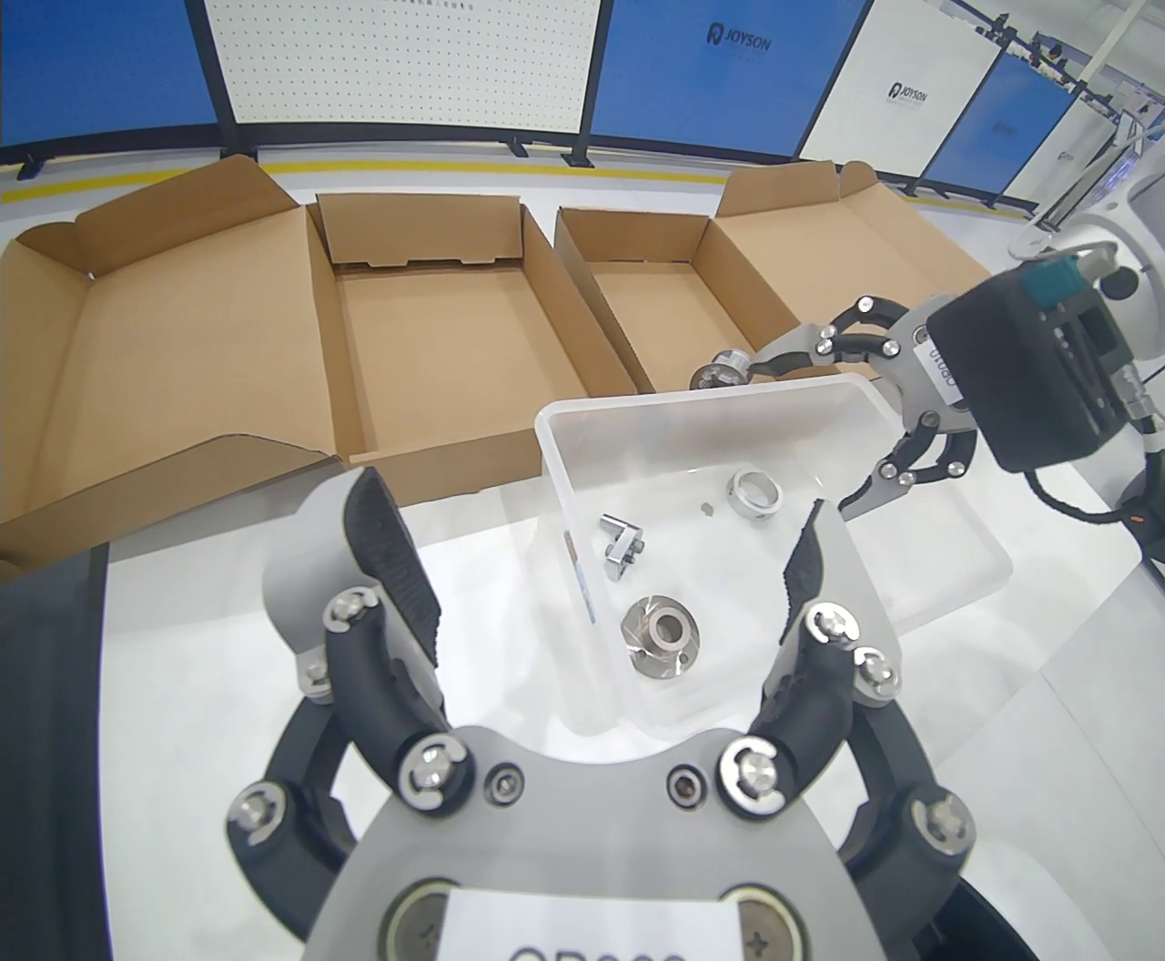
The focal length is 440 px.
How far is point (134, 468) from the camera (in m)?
0.206
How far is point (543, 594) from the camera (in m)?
0.316
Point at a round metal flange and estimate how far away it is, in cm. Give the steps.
Pixel: (660, 633)
Opposite edges: (648, 597), (675, 676)
Size in pixels = sqrt((675 - 648)^2 + (676 - 597)^2) = 83 px
Physical size ≈ 5.6 cm
Depth = focal length * physical size / size in pixels = 440 * 5.6 / 83 = 29.7 cm
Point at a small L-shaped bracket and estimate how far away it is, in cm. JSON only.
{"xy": [619, 543], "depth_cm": 33.4}
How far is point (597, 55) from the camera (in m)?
1.593
